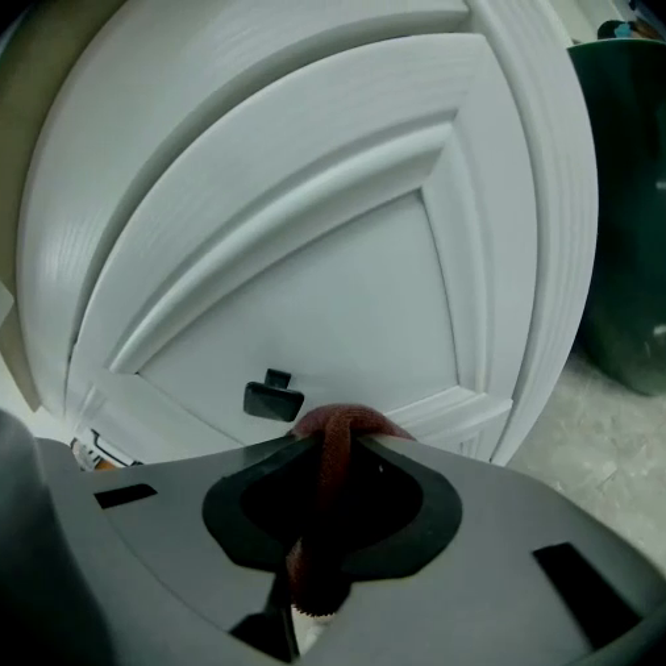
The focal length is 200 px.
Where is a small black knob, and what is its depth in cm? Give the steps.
Pixel: (271, 395)
Opposite edges: (245, 389), (303, 400)
Size in the image = √((303 − 245)² + (400 − 389)²) = 59 px
Real size ≈ 3.3 cm
Distance = focal length × real size / size in the image = 200 × 3.3 / 59 = 11.2 cm
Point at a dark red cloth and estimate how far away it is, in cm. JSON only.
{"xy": [325, 507], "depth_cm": 8.2}
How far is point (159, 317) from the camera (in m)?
0.075
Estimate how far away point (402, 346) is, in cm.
9.3
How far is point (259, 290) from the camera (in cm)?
7.5
